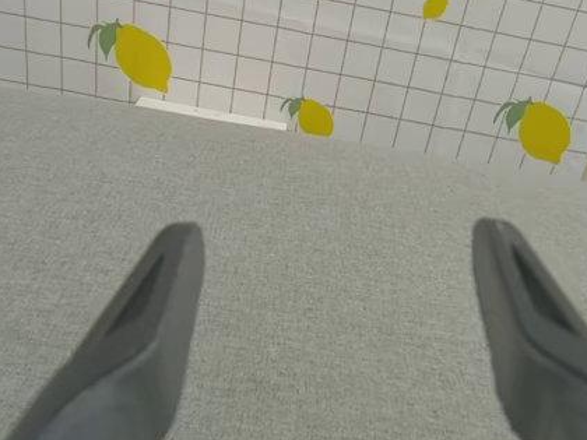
1. need distance pixel <519, 136> to pixel <183, 187>
Give it in millimetres.
roughly 741 mm
2. quick q: pixel <183, 187> farther from cam than pixel <231, 21>?
no
3. Report the point-to-point distance between pixel <16, 391> and pixel <231, 21>. Give it in millimetres.
Approximately 759 mm.
4. How far back from the lens is pixel <283, 308>, in millimetres?
300 mm or so.
